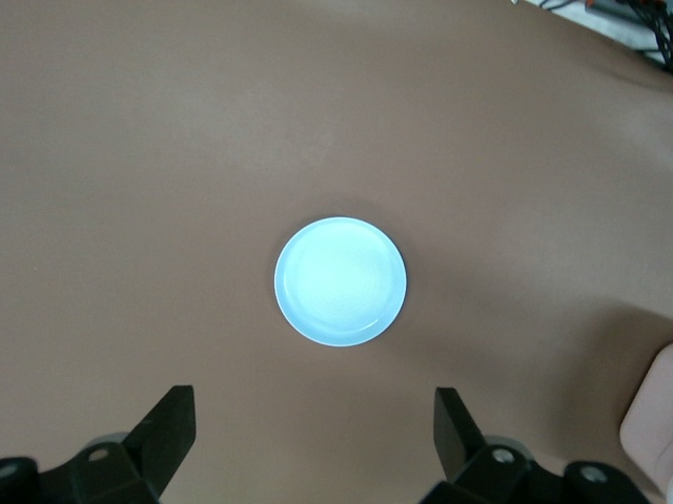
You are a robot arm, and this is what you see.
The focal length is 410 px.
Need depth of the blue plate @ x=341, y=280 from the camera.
~23.3 in
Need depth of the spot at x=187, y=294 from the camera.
~23.9 in
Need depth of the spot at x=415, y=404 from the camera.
~24.3 in
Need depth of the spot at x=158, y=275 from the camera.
~23.9 in
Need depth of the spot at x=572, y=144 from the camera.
~22.0 in
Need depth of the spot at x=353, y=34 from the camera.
~21.7 in
